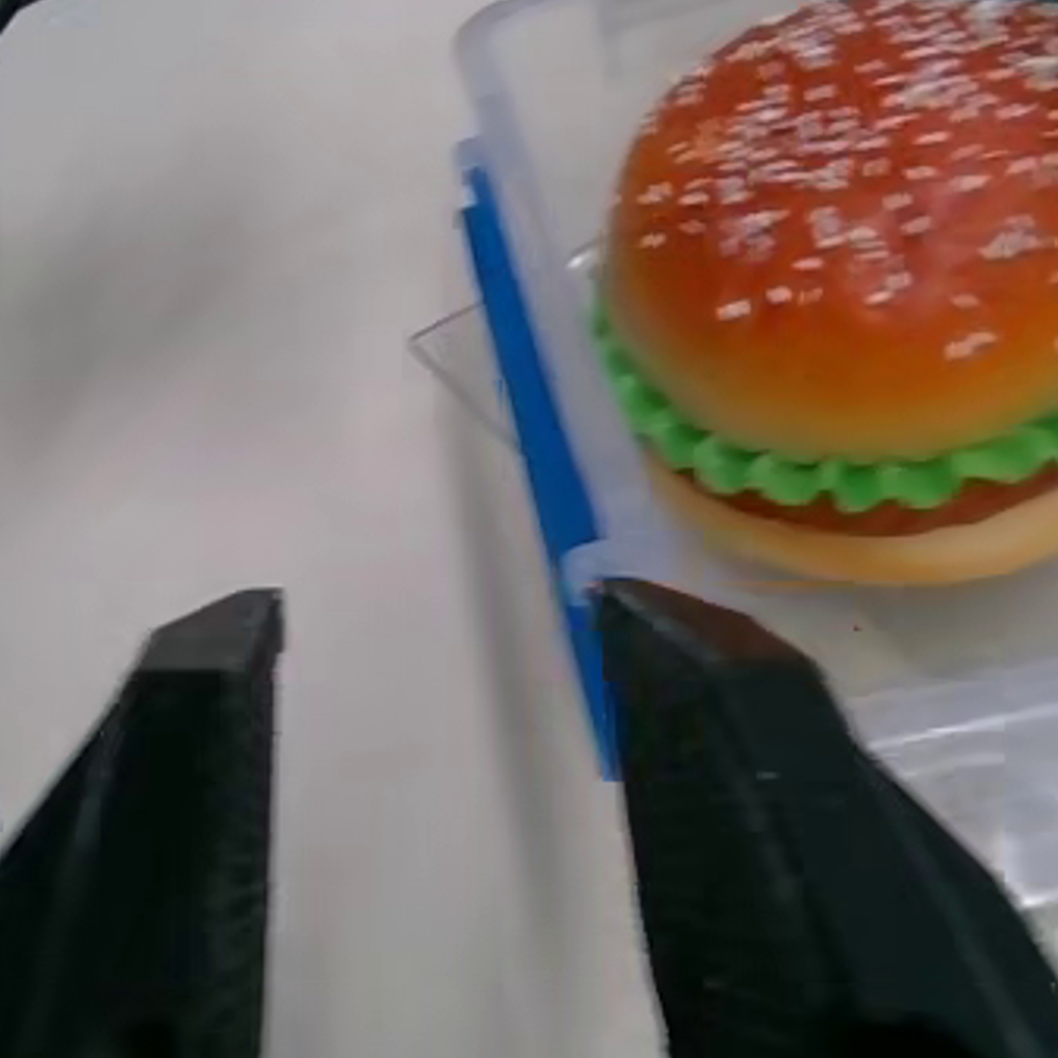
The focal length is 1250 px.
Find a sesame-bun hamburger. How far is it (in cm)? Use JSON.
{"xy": [908, 296], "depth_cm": 18.7}
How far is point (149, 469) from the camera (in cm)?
36.4
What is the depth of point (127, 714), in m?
0.07
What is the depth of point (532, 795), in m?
0.25
